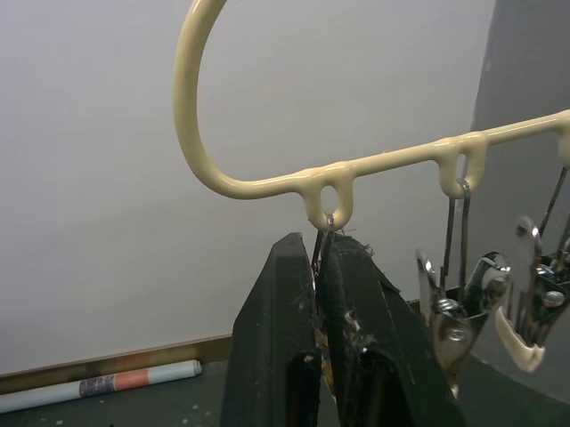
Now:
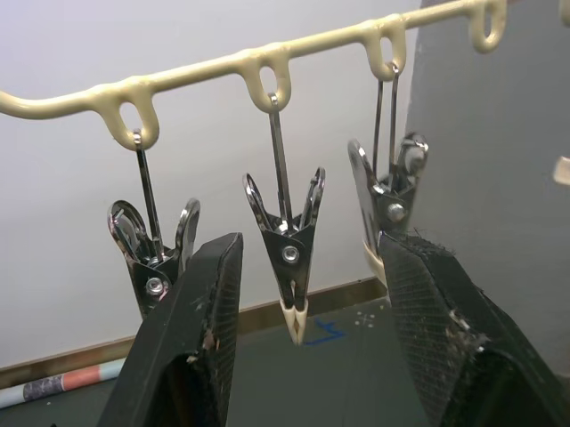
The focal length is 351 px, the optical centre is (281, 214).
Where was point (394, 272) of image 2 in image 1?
on the gripper
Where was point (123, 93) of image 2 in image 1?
moved
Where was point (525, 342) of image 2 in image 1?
on the gripper
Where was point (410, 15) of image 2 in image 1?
moved
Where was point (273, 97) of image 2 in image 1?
moved
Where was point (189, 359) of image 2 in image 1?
on the gripper
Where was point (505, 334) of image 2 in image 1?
on the gripper
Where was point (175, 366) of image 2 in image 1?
on the gripper
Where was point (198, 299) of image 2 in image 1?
on the gripper
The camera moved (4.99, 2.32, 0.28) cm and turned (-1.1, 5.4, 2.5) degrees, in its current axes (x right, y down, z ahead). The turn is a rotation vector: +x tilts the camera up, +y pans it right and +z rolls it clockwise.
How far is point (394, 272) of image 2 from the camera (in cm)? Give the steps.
Same point in image 1: it moves with the camera, so can't triangulate
Depth ≈ 9.2 cm
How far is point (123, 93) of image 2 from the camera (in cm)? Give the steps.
Same point in image 1: it moved, so can't triangulate
Depth ≈ 12.0 cm
